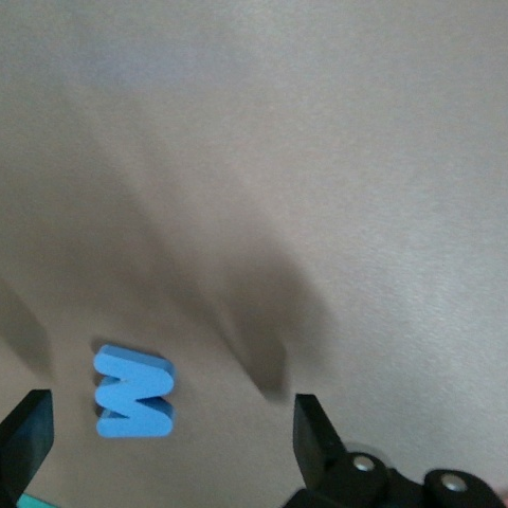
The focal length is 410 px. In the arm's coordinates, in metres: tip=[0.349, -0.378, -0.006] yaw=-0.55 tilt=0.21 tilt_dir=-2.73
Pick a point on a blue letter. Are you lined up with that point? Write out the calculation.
Blue letter: pixel (134, 383)
Going straight down, the gripper lands at: (174, 413)
Offset right in the picture ≈ -0.014 m
Offset up in the picture ≈ 0.015 m
Picture right, in the arm's axes = (cos(yaw), sin(yaw)) = (cos(-0.55), sin(-0.55)) = (0.853, -0.523)
Picture up, in the arm's axes = (-sin(yaw), cos(yaw)) = (0.523, 0.853)
Move = offset right × picture right + offset up × picture up = -0.014 × (0.853, -0.523) + 0.015 × (0.523, 0.853) = (-0.004, 0.020) m
Target = tip + move = (0.349, -0.378) + (-0.004, 0.020) = (0.345, -0.358) m
Length of the move = √((-0.004)² + 0.020²) = 0.02040 m
Lined up (within 0.02 m)? 0.02040 ≥ 0.02, so no
